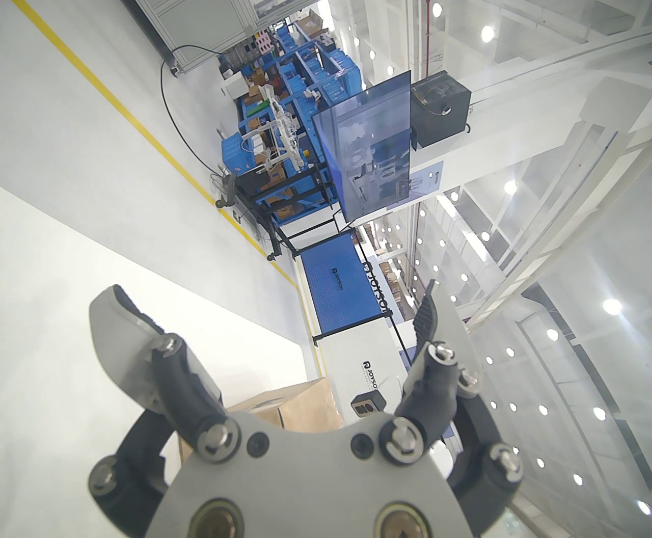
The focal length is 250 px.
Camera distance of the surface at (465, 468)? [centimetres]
6.4 centimetres

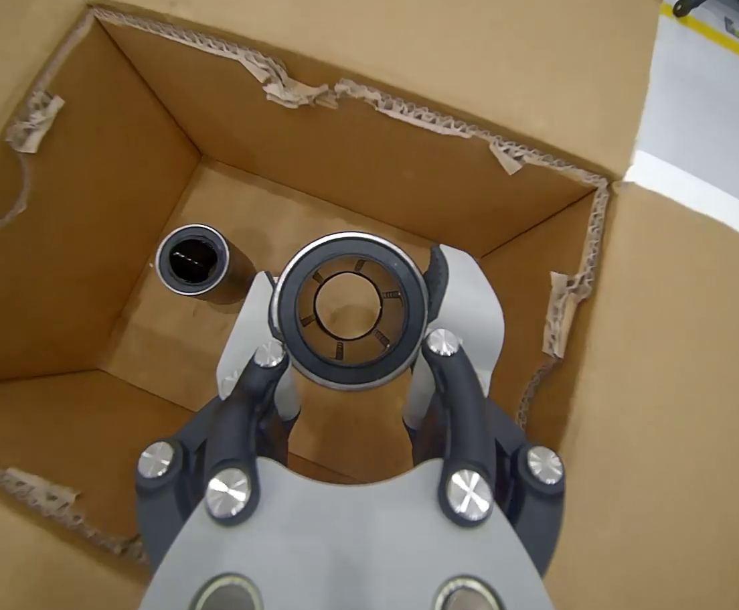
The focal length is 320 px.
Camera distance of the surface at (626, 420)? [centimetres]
13.4 centimetres

